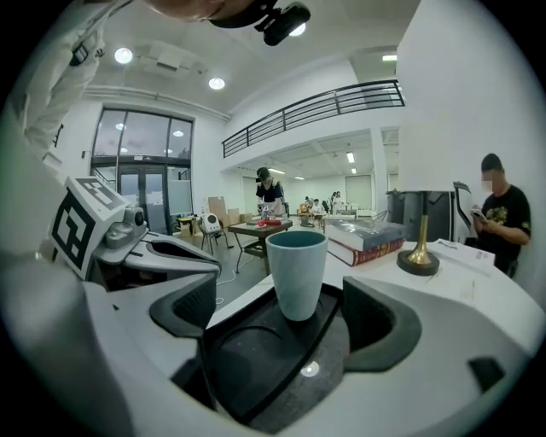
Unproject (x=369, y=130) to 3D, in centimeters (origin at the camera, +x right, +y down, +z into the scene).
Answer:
(204.4, -184.3, 215.8)

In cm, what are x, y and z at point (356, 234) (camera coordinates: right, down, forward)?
(21.5, 5.4, 31.4)

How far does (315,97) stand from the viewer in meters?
2.718

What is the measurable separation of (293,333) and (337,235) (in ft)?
1.051

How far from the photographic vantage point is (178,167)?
4004 millimetres

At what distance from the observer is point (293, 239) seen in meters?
0.189

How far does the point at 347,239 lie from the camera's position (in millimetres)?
342

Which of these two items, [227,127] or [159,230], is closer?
[159,230]

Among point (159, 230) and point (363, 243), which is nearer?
point (363, 243)

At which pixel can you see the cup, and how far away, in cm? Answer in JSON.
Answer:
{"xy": [297, 273], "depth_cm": 13.6}

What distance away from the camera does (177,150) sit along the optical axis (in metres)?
3.836

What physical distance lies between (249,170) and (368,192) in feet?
17.446

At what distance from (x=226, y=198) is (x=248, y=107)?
3794 mm

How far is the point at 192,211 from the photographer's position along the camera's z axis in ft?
14.524

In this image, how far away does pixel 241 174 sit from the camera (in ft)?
19.016

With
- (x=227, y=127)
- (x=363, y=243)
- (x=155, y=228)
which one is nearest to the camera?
(x=363, y=243)

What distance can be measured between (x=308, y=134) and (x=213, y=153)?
3839mm

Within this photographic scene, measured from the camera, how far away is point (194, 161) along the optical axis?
417.0cm
